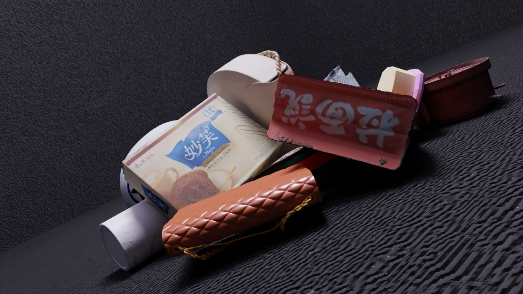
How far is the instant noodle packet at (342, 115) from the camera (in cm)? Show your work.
Endpoints: (274, 102), (408, 133)
Real size ~ 19.4 cm
Size in the image = sqrt((408 - 274)**2 + (133 - 102)**2) = 138 px
Focal length ~ 370 px
Depth = focal length * real size / size in the image = 370 * 19.4 / 138 = 52.0 cm
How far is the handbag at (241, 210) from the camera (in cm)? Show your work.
Endpoints: (162, 240), (316, 183)
Real size ~ 19.4 cm
Size in the image = sqrt((316 - 162)**2 + (240 - 183)**2) = 164 px
Depth = focal length * real size / size in the image = 370 * 19.4 / 164 = 43.8 cm
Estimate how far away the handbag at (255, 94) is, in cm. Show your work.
Endpoints: (208, 78), (272, 115)
Real size ~ 13.6 cm
Size in the image = sqrt((272 - 208)**2 + (115 - 78)**2) = 74 px
Depth = focal length * real size / size in the image = 370 * 13.6 / 74 = 68.0 cm
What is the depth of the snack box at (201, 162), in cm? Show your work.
Endpoints: (146, 199), (253, 121)
Real size ~ 20.9 cm
Size in the image = sqrt((253 - 146)**2 + (199 - 121)**2) = 132 px
Depth = focal length * real size / size in the image = 370 * 20.9 / 132 = 58.6 cm
